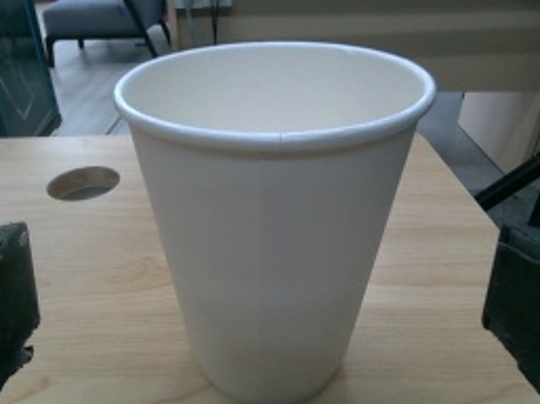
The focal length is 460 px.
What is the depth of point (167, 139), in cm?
10.5
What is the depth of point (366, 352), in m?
0.182
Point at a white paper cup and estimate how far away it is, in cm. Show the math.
Position in the image: (274, 123)
Opposite edges: (189, 340), (291, 43)
Span in pixels = sqrt((291 - 189)^2 + (340 - 43)^2) = 314 px
Physical span: about 11.2 cm
Depth = focal length * physical span / span in pixels = 460 * 11.2 / 314 = 16.4 cm
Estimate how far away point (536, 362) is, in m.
0.075
